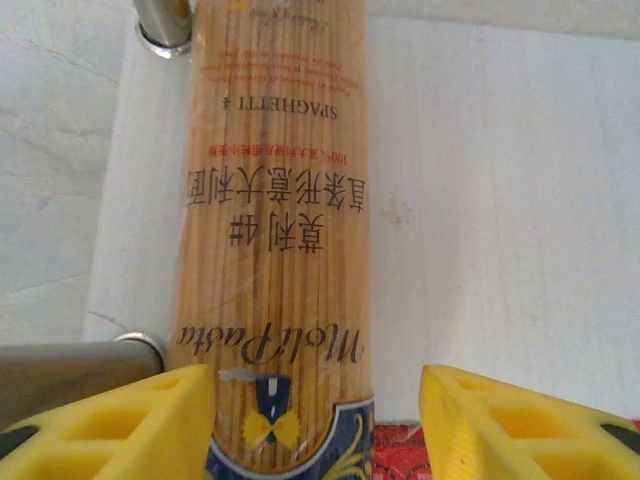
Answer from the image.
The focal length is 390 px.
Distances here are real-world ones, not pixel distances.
Any idea how far point (512,115) is from point (317,184)? Tell me briefly.
Straight line: 117 mm.
Say how far point (444,431) is from point (559,310). Tell me briefly.
I get 126 mm.
How far does point (512,115) lie from the point of view of this shot? Tell me briefly.
196 mm or so.
Which has more distance from the camera: point (354,41) or point (102,444)? Tell me briefly.
Point (354,41) is further away.
What's the depth to point (483,67)? Tell me briefly.
201 mm from the camera.
